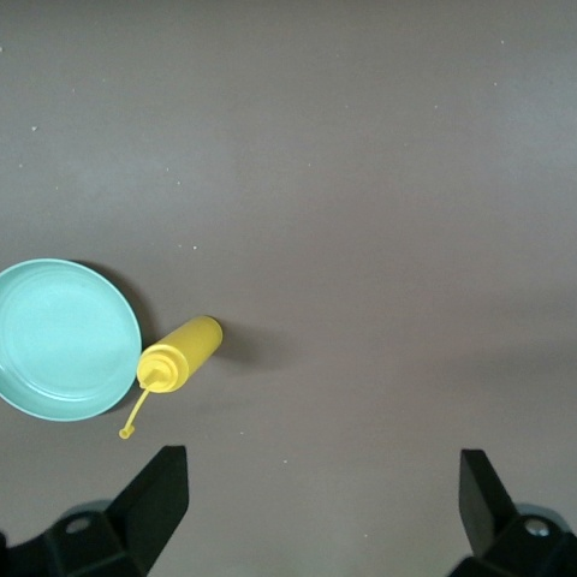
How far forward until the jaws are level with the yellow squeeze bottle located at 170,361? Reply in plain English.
Projected onto the approach axis, the distance from the fingertips to the yellow squeeze bottle located at 170,361 comes to 26.0 cm.
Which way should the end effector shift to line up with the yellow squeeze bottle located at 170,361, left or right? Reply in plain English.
To grasp the yellow squeeze bottle located at 170,361, the jaws have to slide left.
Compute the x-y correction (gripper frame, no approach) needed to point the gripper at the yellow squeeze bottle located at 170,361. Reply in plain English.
To line the gripper up with the yellow squeeze bottle located at 170,361 in its own frame, it should move 16.0 cm left and 3.5 cm down.
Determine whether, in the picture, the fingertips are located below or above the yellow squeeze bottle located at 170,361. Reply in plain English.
In the picture, the fingertips are below the yellow squeeze bottle located at 170,361.
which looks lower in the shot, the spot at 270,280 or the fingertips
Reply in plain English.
In the shot, the fingertips appear lower than the spot at 270,280.
